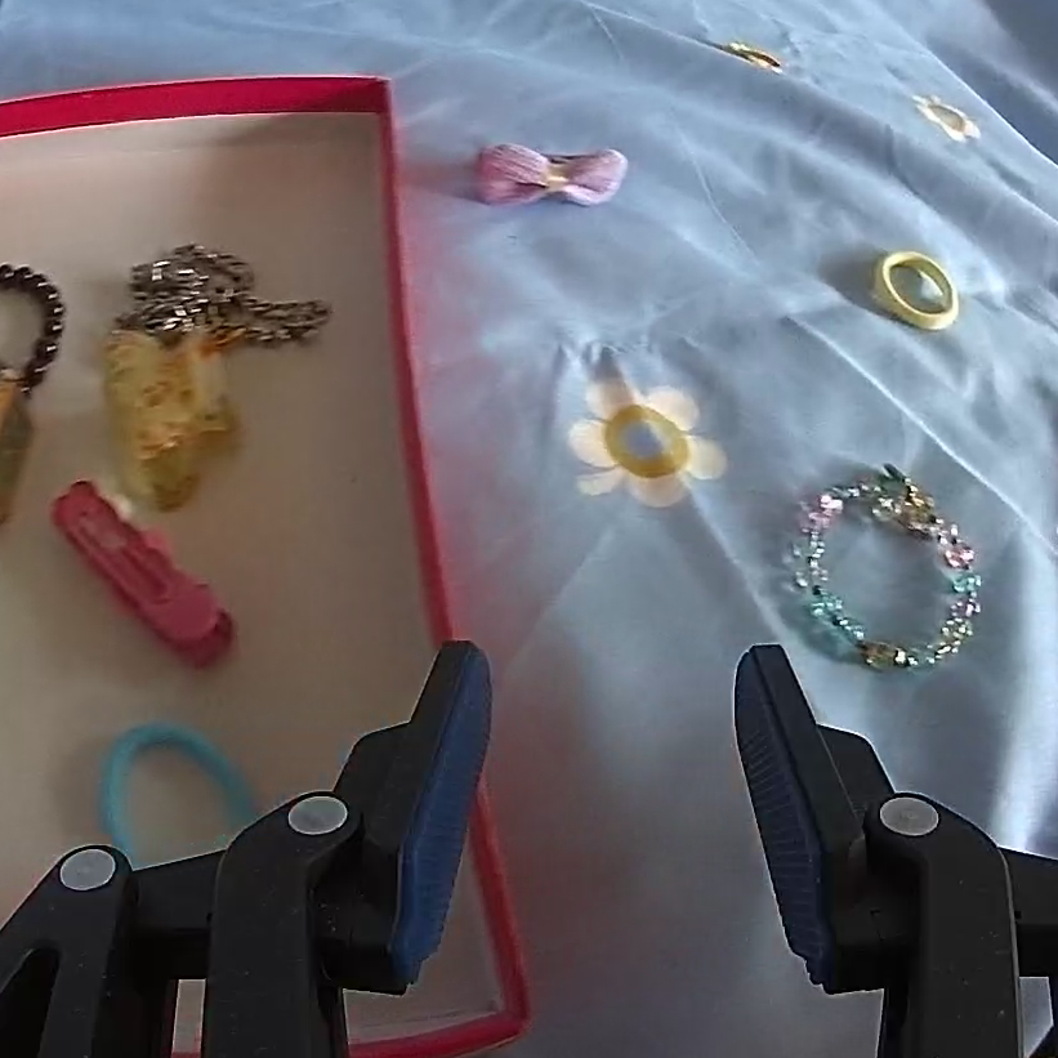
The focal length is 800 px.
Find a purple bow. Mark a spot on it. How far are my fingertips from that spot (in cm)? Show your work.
Where the fingertips would meet: pixel (609, 672), depth ≈ 13.1 cm
Purple bow: pixel (550, 173), depth ≈ 25.2 cm
Forward = object depth − fingertip depth = 25.2 − 13.1 = 12.1 cm
Right of the fingertips ≈ -2.0 cm
Down from the fingertips ≈ -13.2 cm
Straight-line distance = √(forward² + right² + down²) = √(12.1² + (-2.0)² + (-13.2)²) = 18.0 cm
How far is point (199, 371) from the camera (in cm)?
17.3
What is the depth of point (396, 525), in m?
0.191
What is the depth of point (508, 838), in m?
0.153
